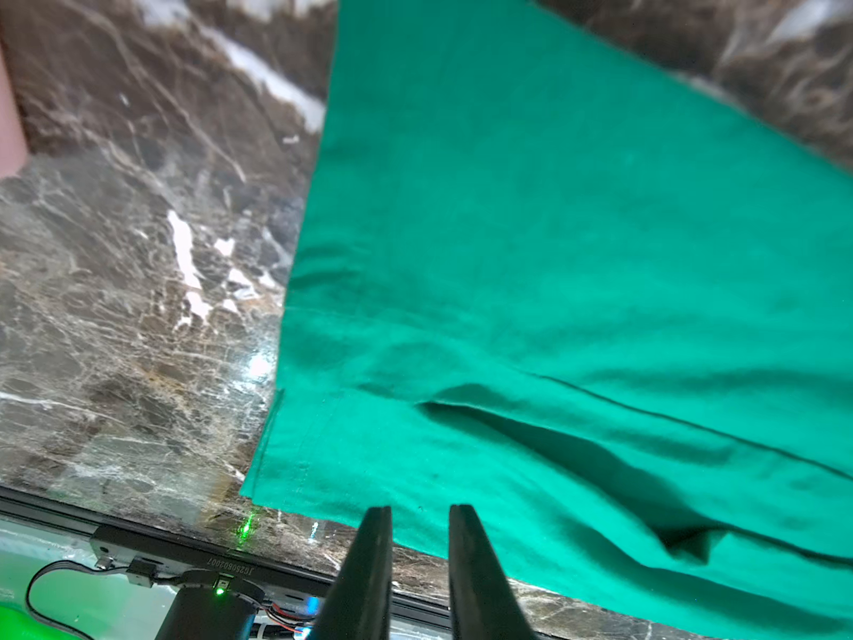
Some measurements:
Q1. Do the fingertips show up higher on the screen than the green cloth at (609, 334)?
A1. no

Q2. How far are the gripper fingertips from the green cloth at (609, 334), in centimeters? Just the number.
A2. 7.7

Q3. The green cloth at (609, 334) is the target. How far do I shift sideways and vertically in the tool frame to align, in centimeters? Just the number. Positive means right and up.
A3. [5.9, 3.4]

